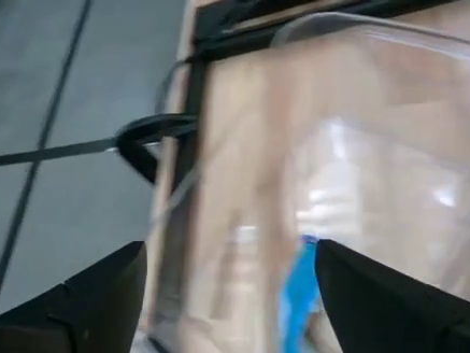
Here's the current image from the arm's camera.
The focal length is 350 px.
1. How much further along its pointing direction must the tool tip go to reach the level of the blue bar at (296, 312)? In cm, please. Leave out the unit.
11.3
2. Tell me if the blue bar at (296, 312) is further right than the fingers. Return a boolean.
true
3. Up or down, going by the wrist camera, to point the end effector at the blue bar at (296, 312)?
down
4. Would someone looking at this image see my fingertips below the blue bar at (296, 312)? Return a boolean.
false
